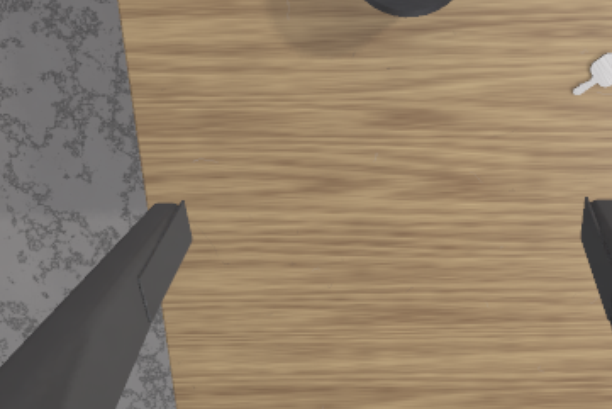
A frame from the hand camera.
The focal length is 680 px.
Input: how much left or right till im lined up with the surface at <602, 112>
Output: 14.3 cm to the right
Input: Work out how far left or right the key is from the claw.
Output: 14.0 cm to the right
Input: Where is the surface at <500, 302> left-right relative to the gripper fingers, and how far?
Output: 7.4 cm to the right
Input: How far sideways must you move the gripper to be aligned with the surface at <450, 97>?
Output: 2.9 cm to the right
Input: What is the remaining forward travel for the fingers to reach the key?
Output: about 34.3 cm
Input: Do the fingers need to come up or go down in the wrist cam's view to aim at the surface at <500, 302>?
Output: down
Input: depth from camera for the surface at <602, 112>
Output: about 51.1 cm
